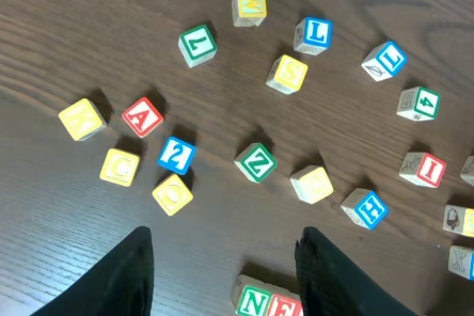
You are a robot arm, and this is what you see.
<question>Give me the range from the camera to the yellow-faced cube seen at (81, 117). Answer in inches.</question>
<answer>12.8 inches.</answer>
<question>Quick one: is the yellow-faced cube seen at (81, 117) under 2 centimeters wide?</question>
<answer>No.</answer>
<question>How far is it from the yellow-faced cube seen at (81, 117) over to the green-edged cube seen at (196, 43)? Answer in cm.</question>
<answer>13.3 centimeters.</answer>
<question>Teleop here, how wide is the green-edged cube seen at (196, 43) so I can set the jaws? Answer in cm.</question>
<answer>3.3 centimeters.</answer>
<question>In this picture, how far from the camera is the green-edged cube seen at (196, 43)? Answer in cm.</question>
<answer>35.0 centimeters.</answer>
